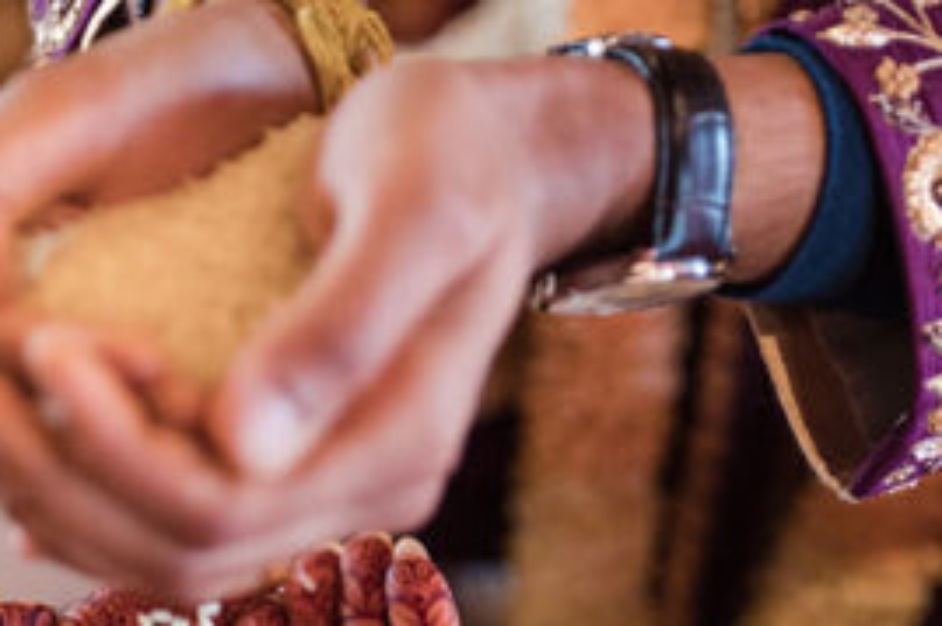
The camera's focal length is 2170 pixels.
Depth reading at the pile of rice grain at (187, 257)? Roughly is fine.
Close to 48 cm.
